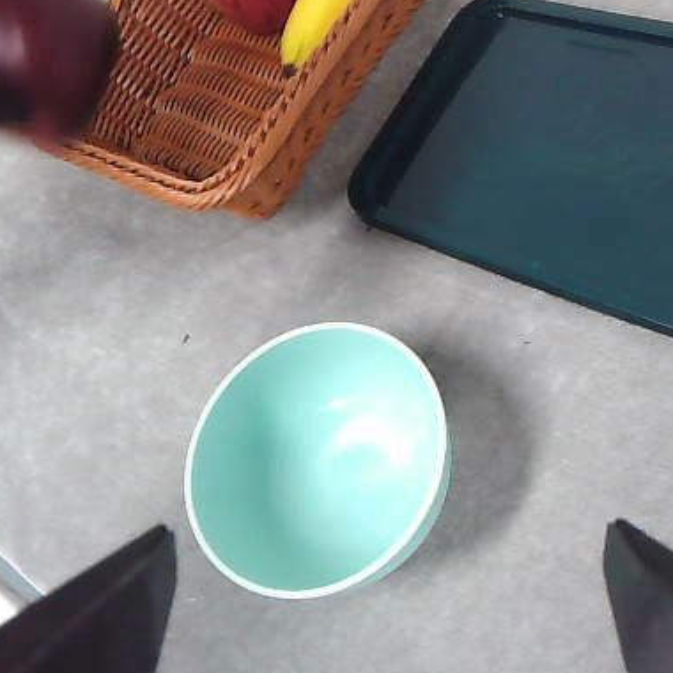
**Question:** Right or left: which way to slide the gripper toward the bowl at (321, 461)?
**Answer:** I'd say left.

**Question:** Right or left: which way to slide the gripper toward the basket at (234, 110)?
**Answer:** I'd say left.

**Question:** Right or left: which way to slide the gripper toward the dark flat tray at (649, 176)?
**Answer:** I'd say right.

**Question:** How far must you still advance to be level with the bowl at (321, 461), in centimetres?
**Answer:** Something like 23.8 cm.

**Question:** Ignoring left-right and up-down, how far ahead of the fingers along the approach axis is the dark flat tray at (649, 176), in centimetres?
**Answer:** 29.2 cm.

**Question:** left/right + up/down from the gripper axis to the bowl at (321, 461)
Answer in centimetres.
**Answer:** Go 3.3 cm to the left and 11.5 cm down.

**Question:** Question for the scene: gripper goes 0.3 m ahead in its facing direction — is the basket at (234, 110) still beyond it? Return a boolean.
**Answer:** true

